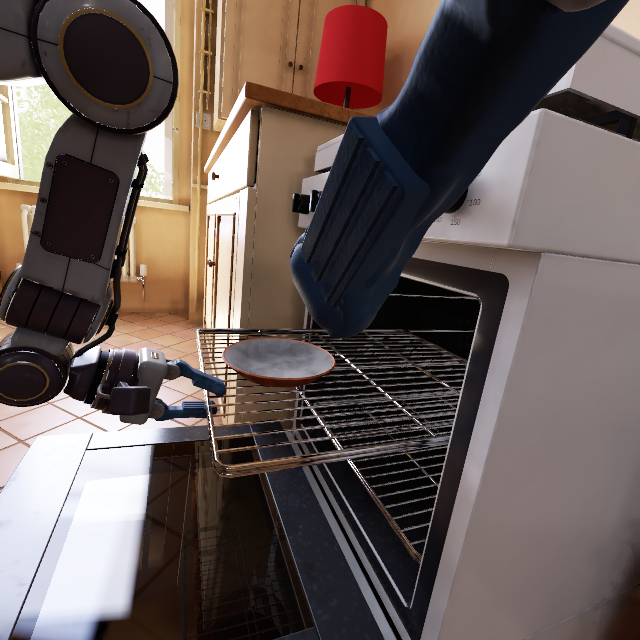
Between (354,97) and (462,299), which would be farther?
(354,97)

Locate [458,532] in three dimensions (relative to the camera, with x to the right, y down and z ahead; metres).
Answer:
(0.146, 0.225, 0.366)

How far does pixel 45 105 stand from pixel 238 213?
6.18m

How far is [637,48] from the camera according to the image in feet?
0.87

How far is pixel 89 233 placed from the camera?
28.7 centimetres

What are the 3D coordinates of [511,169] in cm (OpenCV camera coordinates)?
(14.9, -11.7, 27.0)

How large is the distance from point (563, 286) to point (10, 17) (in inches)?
17.57

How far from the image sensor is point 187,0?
6.928 ft

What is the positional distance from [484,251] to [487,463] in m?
0.21

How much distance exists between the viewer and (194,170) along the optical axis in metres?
2.11

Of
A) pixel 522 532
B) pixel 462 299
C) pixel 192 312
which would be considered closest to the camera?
pixel 522 532

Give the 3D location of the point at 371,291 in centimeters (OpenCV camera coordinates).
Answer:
(1.0, -0.6, 6.7)

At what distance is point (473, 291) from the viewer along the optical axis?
350mm

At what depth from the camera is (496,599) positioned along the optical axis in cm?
41.4

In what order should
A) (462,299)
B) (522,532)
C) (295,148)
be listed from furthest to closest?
(462,299) > (295,148) > (522,532)

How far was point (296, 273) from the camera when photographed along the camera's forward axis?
75 mm

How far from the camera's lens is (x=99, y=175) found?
0.27 m

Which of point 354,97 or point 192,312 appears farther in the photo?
point 192,312

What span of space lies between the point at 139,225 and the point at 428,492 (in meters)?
2.41

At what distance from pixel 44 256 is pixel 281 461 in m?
0.27

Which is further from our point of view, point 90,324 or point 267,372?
point 267,372

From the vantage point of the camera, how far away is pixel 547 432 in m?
0.36

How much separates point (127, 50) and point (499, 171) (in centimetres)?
28.3
